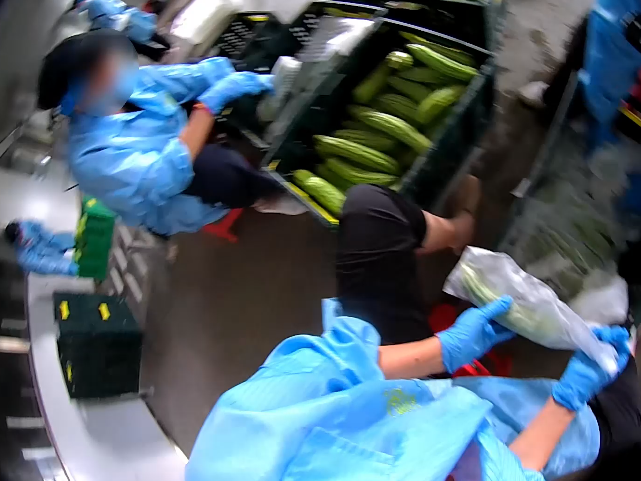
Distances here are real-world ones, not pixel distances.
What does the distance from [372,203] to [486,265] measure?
0.234m

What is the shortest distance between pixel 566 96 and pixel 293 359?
737 mm

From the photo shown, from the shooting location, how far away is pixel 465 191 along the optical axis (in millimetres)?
731

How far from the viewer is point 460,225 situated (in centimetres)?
64.3

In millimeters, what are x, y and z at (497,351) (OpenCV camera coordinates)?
(463, 307, 623)

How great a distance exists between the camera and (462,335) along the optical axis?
38.0 centimetres

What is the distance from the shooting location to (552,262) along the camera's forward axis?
559 millimetres

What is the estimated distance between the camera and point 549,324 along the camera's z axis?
0.330 metres

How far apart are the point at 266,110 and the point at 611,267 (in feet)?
4.013

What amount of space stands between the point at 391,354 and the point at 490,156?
28.62 inches

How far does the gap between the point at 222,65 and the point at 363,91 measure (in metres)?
0.491

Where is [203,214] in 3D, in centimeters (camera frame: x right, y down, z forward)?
(-34.3, -7.2, 78.1)

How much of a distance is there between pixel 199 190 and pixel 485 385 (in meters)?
0.746

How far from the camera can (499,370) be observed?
1.797 ft

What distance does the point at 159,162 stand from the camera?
59.8 centimetres

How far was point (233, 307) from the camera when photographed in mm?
1438

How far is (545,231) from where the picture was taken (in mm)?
570

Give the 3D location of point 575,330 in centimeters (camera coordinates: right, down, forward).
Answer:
(37.7, 14.5, 29.0)
